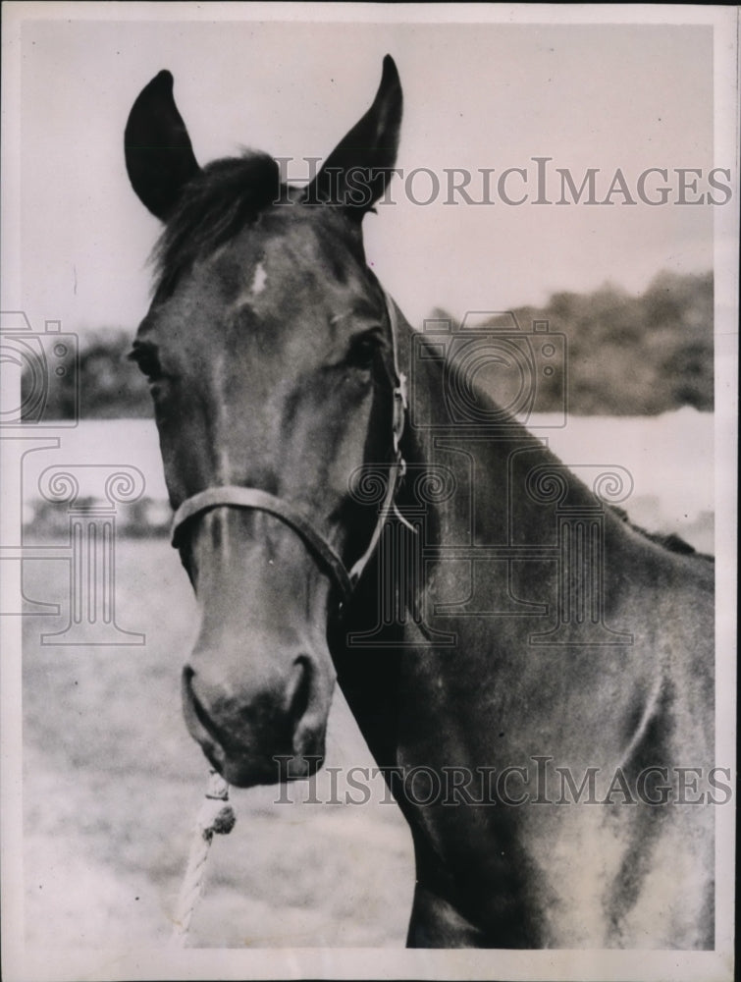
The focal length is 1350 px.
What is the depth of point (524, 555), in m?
1.285
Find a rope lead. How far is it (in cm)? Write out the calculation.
Position in the image: (199, 848)
Edges: (176, 943), (223, 778)
Span in the image = √((223 - 176)² + (943 - 778)²) = 172 px
Actual span ≈ 16.8 cm
Depth = focal length × actual span / span in the image = 1350 × 16.8 / 172 = 131.9 cm
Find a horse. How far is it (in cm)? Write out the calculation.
Position in the image: (420, 565)
Edges: (138, 97), (647, 943)
Span in the image = √((647 - 138)² + (943 - 97)²) = 987 px
Actual span ≈ 92.8 cm
Depth = focal length × actual span / span in the image = 1350 × 92.8 / 987 = 126.9 cm
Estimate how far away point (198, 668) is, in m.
1.177
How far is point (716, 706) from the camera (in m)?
1.315
